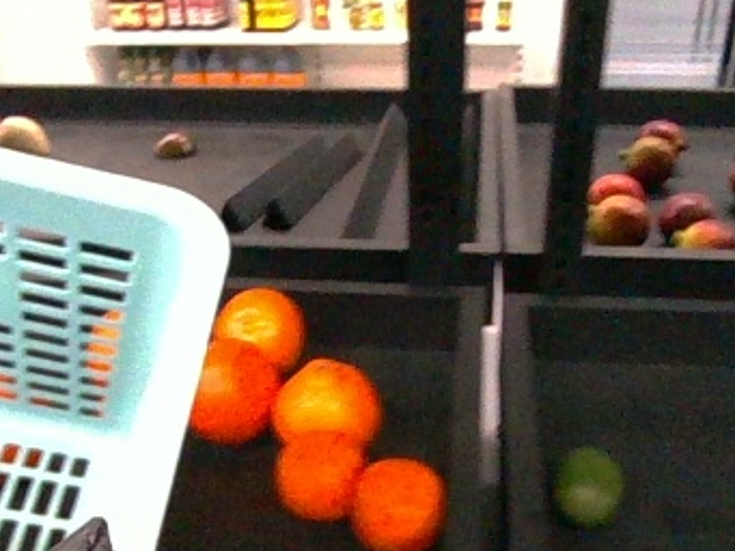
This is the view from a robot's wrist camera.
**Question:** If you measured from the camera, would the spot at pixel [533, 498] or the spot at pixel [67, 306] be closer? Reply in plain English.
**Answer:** The spot at pixel [67, 306], it seems.

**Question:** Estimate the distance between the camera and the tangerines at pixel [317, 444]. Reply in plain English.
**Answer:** 0.604 metres from the camera.

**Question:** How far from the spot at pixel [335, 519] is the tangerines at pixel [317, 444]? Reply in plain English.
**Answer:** Estimated: 0.065 metres.

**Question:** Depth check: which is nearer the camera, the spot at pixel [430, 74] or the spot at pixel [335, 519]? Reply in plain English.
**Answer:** the spot at pixel [335, 519]

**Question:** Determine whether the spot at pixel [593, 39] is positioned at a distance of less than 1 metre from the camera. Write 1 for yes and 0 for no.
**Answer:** 1

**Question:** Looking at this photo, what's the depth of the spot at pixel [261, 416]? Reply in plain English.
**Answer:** About 0.646 metres from the camera.

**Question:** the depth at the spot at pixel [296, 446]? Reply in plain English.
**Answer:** 0.595 metres from the camera.

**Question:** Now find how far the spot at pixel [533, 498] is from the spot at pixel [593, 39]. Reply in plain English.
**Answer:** Close to 0.429 metres.

